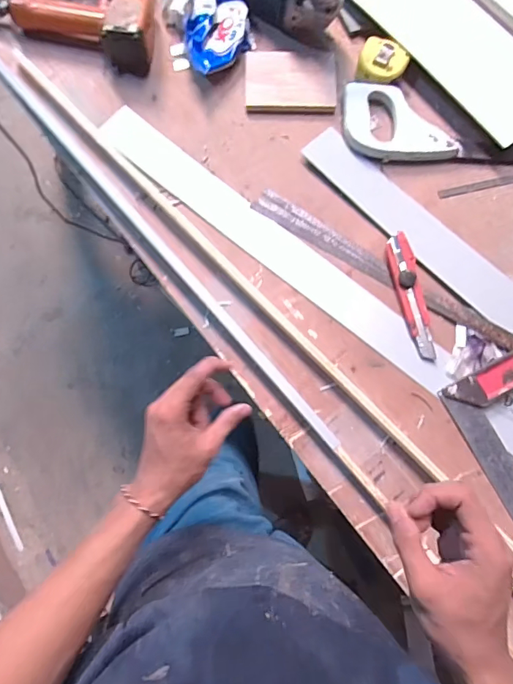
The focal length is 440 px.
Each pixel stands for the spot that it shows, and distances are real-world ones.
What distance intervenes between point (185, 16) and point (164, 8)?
3.2 cm

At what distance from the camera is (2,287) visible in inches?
57.19

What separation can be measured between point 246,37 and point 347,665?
28.78 inches

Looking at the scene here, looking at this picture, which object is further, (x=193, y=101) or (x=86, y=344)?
(x=86, y=344)

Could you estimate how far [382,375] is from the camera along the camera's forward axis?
55.7 centimetres

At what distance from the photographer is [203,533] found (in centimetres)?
50.9

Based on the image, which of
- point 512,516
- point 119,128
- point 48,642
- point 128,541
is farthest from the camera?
point 119,128

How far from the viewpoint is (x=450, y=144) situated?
598 millimetres

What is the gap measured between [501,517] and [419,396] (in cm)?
16.7

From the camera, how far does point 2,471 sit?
1.336m

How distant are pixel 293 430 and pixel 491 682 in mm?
297

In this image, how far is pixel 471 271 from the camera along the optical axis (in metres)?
0.582

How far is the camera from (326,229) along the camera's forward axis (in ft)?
1.932

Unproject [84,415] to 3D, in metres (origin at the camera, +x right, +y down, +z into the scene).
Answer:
(-0.535, 0.230, 1.378)

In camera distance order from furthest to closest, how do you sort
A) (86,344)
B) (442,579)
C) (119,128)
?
(86,344) → (119,128) → (442,579)

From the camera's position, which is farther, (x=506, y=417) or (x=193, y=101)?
(x=193, y=101)

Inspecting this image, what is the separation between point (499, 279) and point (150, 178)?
476 millimetres

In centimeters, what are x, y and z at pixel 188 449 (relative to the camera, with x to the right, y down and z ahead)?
(-6.3, 10.0, 41.0)

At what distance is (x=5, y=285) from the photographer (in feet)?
4.769

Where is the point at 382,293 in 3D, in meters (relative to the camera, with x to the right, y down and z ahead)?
(0.162, -0.063, 0.568)

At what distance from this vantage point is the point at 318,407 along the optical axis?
0.543 m

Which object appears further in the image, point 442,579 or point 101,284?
point 101,284

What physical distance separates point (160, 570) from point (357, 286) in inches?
15.80
